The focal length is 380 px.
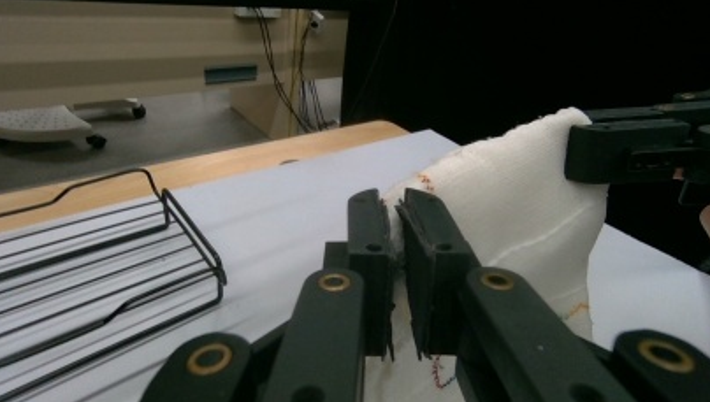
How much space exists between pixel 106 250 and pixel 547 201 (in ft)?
1.09

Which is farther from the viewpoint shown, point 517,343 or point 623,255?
point 623,255

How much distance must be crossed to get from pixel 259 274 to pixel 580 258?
24.2 centimetres

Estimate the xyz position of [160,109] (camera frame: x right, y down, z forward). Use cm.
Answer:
(-101.1, -47.7, 195.7)

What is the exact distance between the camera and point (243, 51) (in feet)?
4.72

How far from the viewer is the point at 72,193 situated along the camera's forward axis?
15.47 inches

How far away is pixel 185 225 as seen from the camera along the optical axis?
1.180 ft

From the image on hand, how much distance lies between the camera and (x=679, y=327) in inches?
13.37

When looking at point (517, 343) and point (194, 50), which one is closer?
point (517, 343)

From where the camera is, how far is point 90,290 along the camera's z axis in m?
0.28

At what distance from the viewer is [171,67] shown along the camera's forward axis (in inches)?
51.52

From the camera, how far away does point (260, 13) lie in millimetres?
1385

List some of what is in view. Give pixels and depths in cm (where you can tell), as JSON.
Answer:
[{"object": "table", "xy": [278, 208], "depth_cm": 40.3}, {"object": "wire rack", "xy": [92, 260]}, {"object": "cloth", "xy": [515, 208], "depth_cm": 13.4}]

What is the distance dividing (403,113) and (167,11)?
95.2 centimetres

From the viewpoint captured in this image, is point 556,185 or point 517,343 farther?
point 556,185

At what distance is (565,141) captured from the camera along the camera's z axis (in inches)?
5.82

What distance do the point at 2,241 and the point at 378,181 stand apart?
370 mm

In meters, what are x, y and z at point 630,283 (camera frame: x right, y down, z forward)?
(0.275, 0.082, 0.381)
